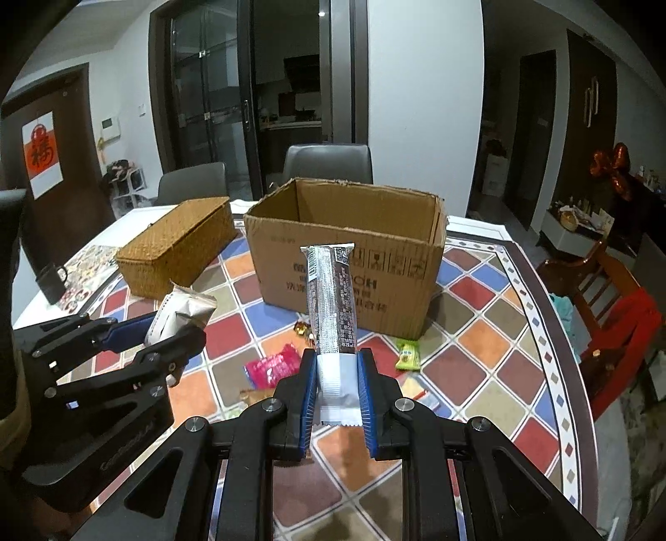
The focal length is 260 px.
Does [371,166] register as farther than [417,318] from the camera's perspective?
Yes

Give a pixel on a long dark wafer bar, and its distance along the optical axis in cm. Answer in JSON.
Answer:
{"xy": [331, 304], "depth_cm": 12.9}

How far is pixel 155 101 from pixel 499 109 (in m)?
3.988

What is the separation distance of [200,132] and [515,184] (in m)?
3.414

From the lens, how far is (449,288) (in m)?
0.410

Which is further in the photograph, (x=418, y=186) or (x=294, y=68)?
(x=294, y=68)

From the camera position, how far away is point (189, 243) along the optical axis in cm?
41.0

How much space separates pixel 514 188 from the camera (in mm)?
2526

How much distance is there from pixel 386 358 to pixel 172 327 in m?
0.250

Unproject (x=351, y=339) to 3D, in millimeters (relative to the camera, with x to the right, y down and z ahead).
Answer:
(7, 25, 121)

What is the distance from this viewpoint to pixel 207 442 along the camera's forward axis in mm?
60

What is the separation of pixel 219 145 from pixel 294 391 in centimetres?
192.3

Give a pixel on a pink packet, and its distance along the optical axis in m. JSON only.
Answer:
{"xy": [270, 368], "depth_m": 0.270}

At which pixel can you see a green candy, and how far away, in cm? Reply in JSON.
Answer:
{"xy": [408, 353], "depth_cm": 29.8}

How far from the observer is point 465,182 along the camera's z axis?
1.219 meters

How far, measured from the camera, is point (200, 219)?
1.428ft

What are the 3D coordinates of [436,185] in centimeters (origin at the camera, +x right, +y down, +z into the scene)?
(55.6, -56.2, 127.9)

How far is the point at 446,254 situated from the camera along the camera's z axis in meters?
0.494

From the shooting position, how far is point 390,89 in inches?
38.96

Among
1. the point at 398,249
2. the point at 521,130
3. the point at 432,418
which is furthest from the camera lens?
the point at 521,130

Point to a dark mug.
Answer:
(49, 283)
